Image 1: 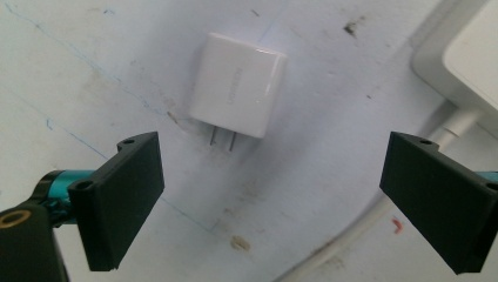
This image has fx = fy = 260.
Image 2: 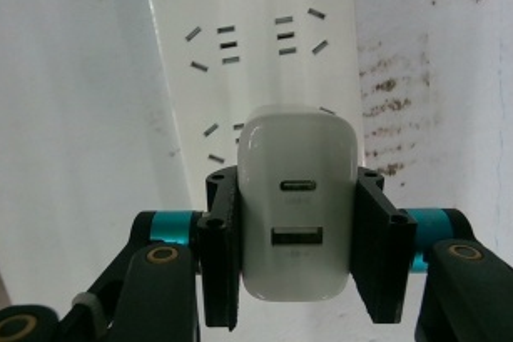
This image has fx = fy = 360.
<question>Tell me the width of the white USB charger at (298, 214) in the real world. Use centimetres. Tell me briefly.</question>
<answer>The real-world width of the white USB charger at (298, 214) is close to 3.1 cm.</answer>
